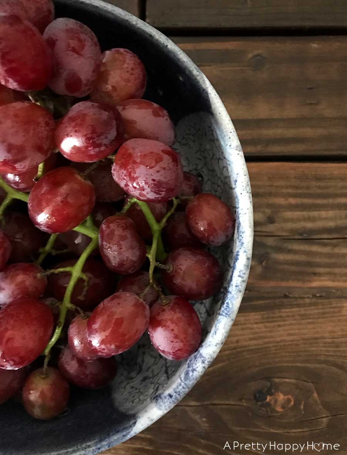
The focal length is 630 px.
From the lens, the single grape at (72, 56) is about 8 in away.
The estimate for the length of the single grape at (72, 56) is 1 in.
